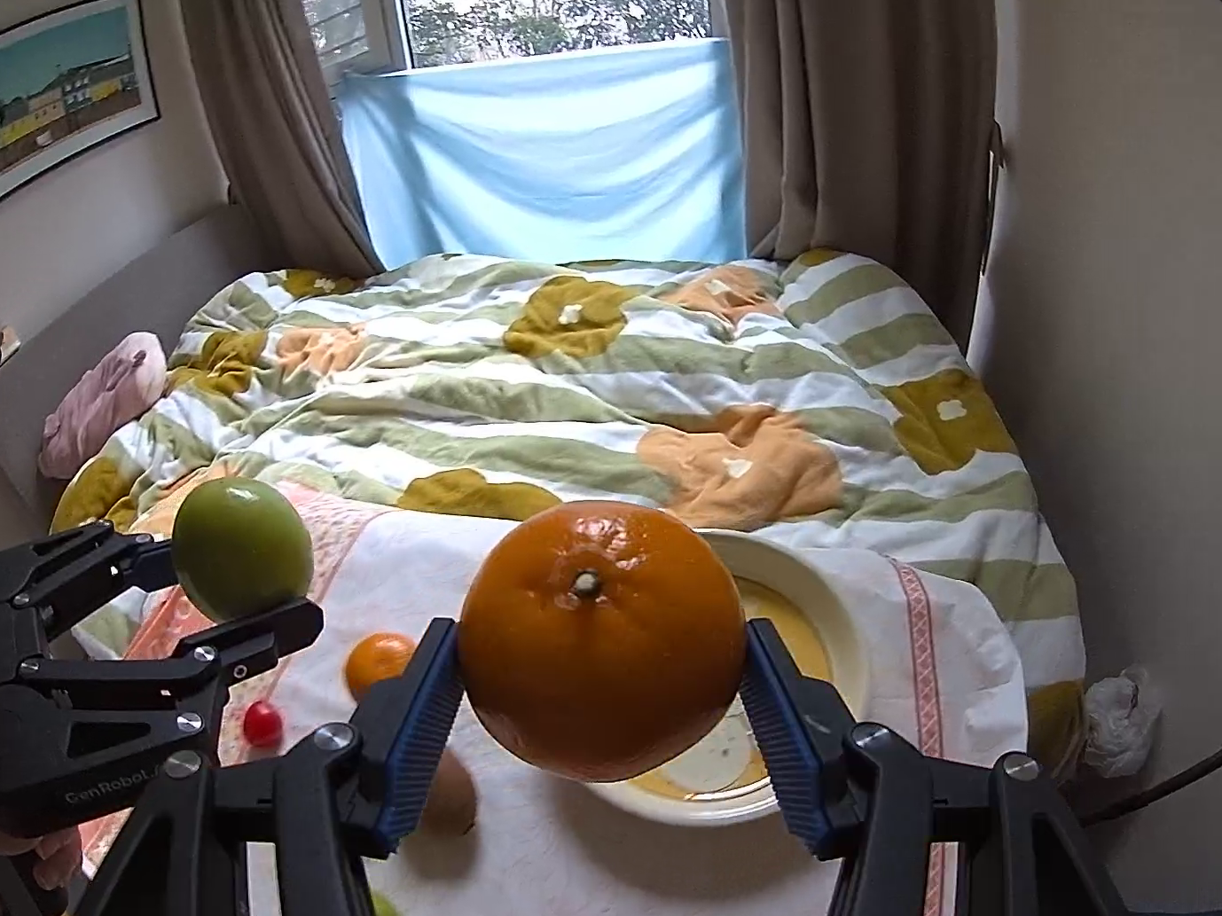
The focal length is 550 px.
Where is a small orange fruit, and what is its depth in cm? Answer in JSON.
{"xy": [599, 622], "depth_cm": 9.1}
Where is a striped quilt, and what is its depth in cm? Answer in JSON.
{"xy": [797, 403], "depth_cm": 75.3}
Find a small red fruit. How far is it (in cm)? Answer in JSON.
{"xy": [260, 719], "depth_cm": 29.7}
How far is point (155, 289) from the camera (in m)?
1.011
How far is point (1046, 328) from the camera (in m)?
0.752
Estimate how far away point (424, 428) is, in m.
0.867
